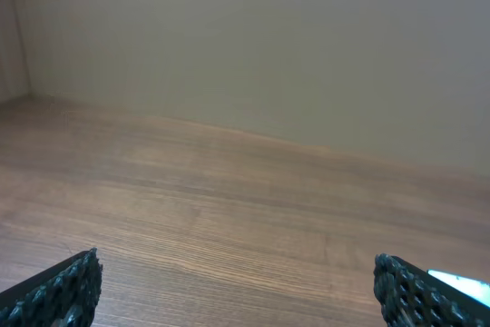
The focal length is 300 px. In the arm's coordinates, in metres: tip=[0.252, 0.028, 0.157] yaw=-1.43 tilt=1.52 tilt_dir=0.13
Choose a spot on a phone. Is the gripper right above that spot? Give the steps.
Phone: pixel (474, 287)
Where the gripper would land: below the picture
Gap right in the picture ≈ 0.284 m
Gap up in the picture ≈ 0.149 m
Picture right, in the arm's axes = (cos(yaw), sin(yaw)) = (cos(-1.43), sin(-1.43)) = (0.140, -0.990)
Picture up, in the arm's axes = (-sin(yaw), cos(yaw)) = (0.990, 0.140)
Move = gap right × picture right + gap up × picture up = 0.284 × (0.140, -0.990) + 0.149 × (0.990, 0.140) = (0.187, -0.260) m
New position = tip + move = (0.252, 0.028) + (0.187, -0.260) = (0.439, -0.232) m
Distance to move = √(0.187² + (-0.260)²) = 0.320 m
Lined up (within 0.02 m)? 0.320 ≥ 0.02, so no
